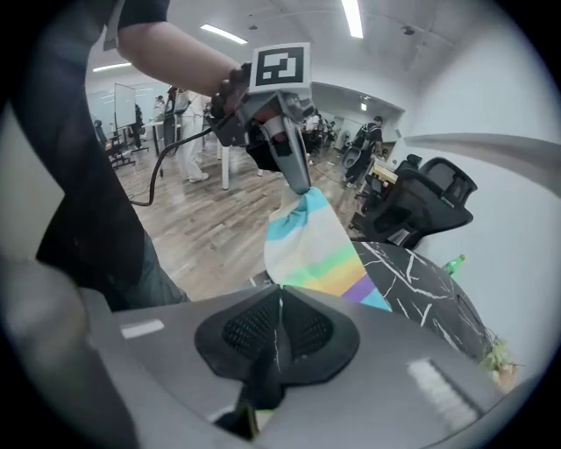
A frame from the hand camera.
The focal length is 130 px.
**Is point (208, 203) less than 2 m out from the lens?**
yes

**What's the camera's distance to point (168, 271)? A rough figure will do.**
70 cm

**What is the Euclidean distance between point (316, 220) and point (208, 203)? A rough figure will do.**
144 cm

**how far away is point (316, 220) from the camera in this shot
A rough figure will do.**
16 cm

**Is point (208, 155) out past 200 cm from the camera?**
yes

